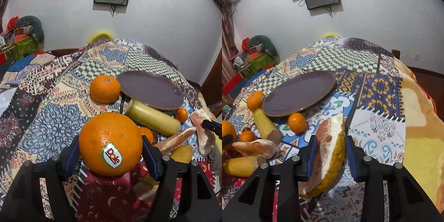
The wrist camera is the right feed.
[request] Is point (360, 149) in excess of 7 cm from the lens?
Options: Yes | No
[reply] Yes
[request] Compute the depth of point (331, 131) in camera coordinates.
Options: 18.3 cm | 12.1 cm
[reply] 12.1 cm
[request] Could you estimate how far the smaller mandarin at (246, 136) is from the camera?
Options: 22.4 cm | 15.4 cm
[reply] 15.4 cm
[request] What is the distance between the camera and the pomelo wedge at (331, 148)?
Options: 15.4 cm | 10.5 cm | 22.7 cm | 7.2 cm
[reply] 10.5 cm
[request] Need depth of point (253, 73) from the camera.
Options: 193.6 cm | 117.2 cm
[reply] 117.2 cm
